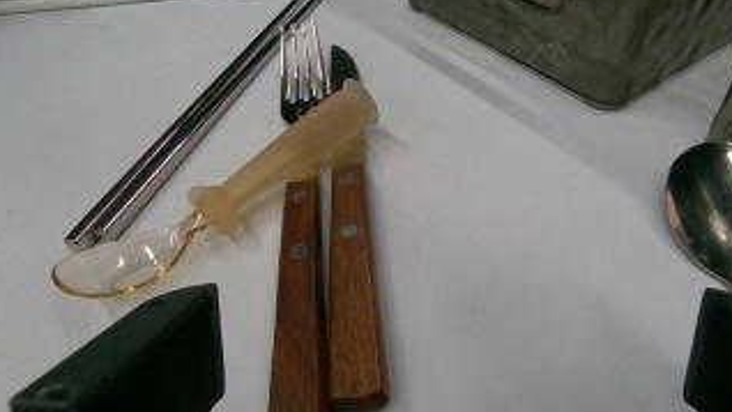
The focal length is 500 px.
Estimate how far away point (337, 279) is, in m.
0.156
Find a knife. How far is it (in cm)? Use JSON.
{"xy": [357, 351], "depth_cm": 13.9}
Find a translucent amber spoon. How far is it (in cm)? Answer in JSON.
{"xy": [116, 268], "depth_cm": 16.7}
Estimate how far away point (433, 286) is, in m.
0.164
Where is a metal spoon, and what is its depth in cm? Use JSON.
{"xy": [726, 210], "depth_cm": 16.0}
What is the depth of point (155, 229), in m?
0.191
